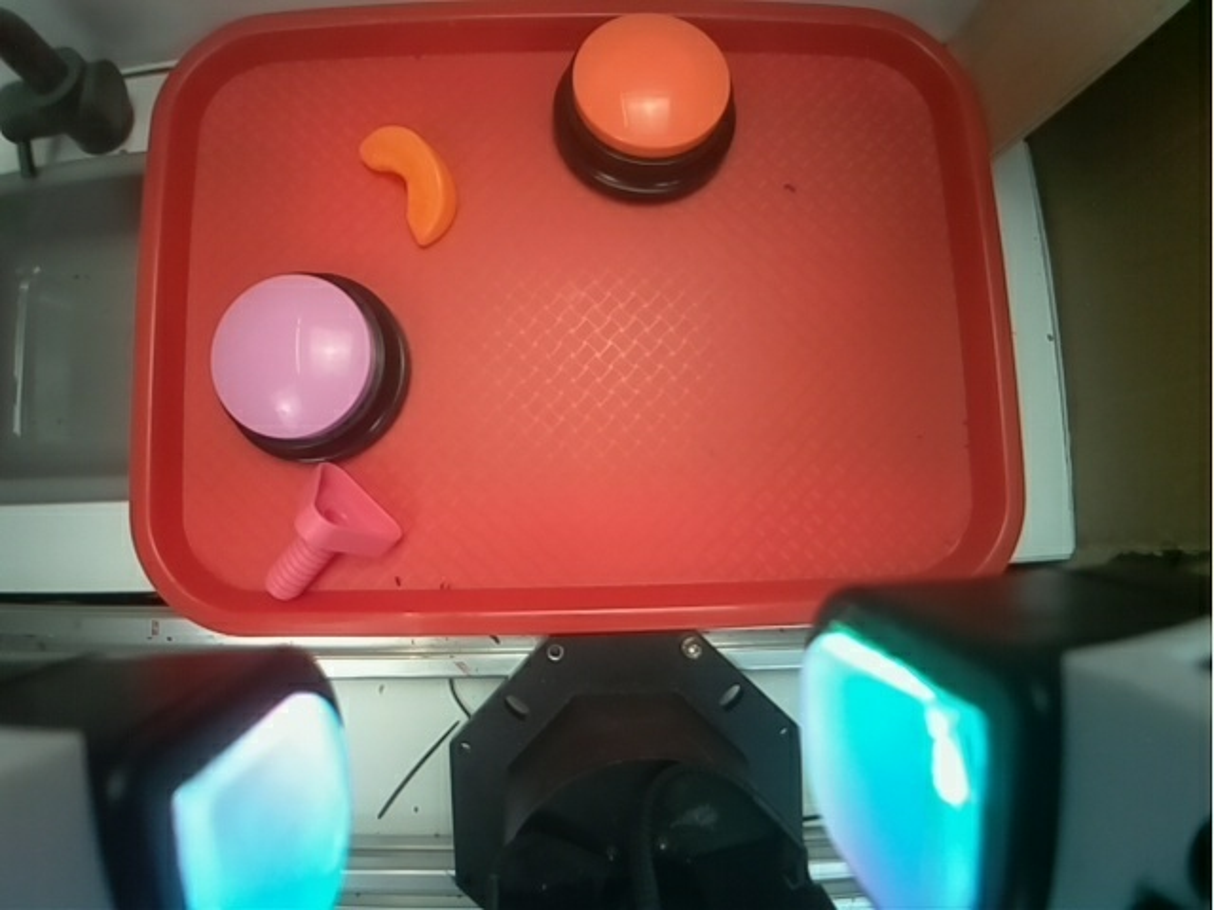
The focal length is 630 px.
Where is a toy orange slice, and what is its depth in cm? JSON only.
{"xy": [416, 182], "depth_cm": 28.2}
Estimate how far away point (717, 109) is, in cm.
26.4
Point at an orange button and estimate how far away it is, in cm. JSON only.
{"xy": [651, 86], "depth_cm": 26.4}
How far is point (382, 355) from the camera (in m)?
0.266
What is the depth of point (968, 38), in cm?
28.6
